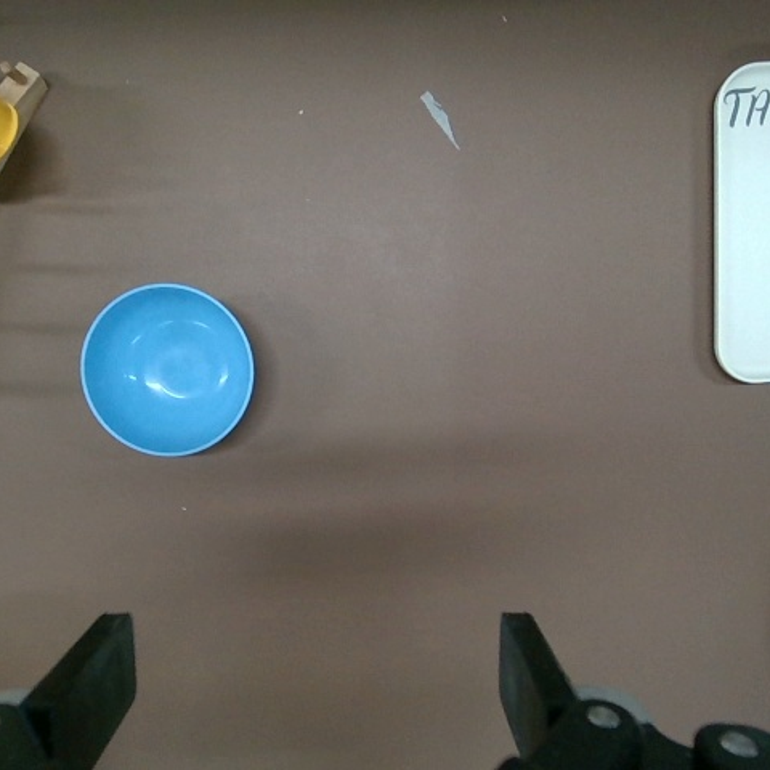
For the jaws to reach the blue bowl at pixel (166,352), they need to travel 150 millimetres to the left, 64 millimetres up and 357 millimetres forward.
